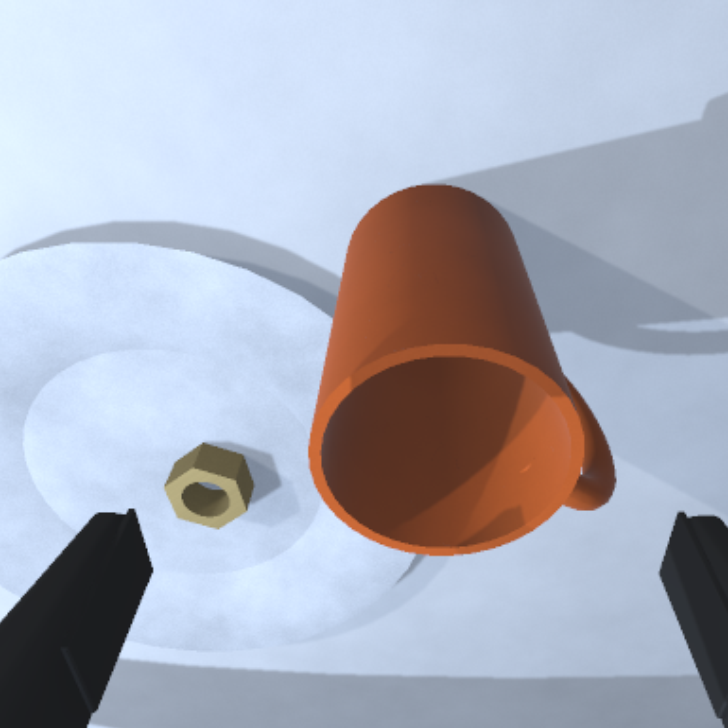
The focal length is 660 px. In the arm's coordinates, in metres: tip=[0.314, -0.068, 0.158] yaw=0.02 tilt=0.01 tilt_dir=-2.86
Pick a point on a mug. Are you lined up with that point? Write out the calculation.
Mug: pixel (447, 416)
Spot straight below the gripper: (406, 234)
Gap right in the image ~ 0.014 m
Gap up in the image ~ -0.045 m
Image right, in the arm's axes = (cos(yaw), sin(yaw)) = (cos(0.02), sin(0.02)) = (1.000, 0.020)
Image up, in the arm's axes = (-sin(yaw), cos(yaw)) = (-0.020, 1.000)
Move = gap right * image right + gap up * image up = 0.014 * (1.000, 0.020) + (-0.045) * (-0.020, 1.000) = (0.015, -0.045) m
Target = tip + move = (0.314, -0.068) + (0.015, -0.045) = (0.329, -0.113) m
Distance to move = sqrt(0.015**2 + (-0.045)**2) = 0.047 m
Lined up (within 0.02 m)? 0.047 >= 0.02, so no
